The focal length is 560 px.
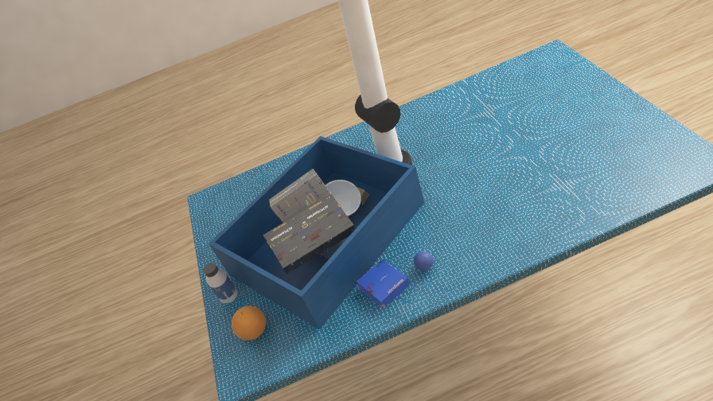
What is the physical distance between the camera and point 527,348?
178.4cm

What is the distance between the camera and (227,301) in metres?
1.27

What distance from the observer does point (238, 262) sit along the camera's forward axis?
1.21 metres

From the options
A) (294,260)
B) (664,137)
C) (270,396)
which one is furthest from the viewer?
(270,396)

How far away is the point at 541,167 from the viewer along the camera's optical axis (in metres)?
1.32

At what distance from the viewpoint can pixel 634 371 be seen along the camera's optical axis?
165.1cm

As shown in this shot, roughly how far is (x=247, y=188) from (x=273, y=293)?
1.443ft

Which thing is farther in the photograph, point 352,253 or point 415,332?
point 415,332

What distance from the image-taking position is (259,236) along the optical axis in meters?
1.36

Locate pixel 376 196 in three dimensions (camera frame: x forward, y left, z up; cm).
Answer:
(139.5, -5.1, 1.1)

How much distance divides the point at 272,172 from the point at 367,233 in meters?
0.49

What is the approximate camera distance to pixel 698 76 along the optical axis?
8.088ft

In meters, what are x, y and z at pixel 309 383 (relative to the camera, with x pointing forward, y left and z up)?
(1.894, 0.159, -0.625)

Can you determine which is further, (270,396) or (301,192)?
(270,396)

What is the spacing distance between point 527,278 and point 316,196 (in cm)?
104.6

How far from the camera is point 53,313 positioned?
96.72 inches

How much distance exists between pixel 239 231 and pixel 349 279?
0.30 meters
